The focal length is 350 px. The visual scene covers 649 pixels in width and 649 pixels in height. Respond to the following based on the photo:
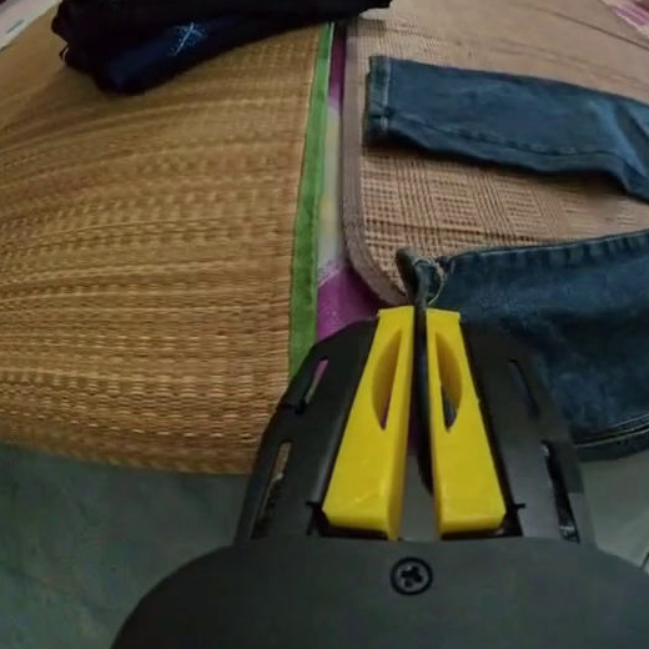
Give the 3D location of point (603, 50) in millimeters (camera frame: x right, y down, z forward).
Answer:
(508, -556, 406)

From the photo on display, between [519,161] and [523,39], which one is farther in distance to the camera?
[523,39]

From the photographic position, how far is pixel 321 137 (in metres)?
0.279

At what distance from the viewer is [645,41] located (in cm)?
48.6

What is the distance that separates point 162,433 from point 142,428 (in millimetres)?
14

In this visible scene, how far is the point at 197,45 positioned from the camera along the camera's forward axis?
314 millimetres

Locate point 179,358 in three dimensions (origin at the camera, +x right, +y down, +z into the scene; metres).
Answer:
(-0.090, 0.021, 0.211)

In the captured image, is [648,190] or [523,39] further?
[523,39]

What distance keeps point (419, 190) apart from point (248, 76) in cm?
23.0

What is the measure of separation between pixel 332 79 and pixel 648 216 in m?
0.385

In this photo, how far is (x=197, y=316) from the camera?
222mm

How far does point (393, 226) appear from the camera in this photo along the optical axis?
253mm

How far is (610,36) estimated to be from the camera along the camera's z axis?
453 millimetres

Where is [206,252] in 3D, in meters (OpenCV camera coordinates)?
(-0.083, -0.048, 0.239)

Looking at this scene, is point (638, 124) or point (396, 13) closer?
point (638, 124)

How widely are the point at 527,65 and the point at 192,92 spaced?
43.6 cm

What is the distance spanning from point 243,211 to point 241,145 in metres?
0.076

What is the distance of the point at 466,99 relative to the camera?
0.998 ft

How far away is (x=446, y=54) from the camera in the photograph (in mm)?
353

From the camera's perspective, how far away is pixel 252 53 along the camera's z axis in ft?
1.116

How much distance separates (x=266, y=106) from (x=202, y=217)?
0.449ft
